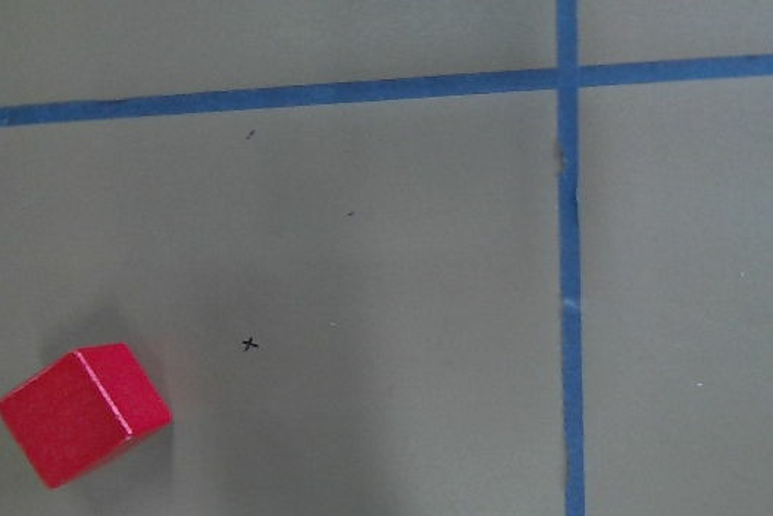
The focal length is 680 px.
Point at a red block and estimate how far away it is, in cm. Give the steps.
Pixel: (80, 412)
Edges: (53, 365), (112, 456)
Size in pixels = sqrt((112 - 53)^2 + (456 - 365)^2) = 108 px
Physical size ≈ 5.1 cm
Distance = focal length * physical size / size in pixels = 680 * 5.1 / 108 = 32.1 cm
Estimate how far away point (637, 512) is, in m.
0.352
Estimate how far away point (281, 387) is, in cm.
35.9
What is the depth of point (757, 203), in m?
0.338
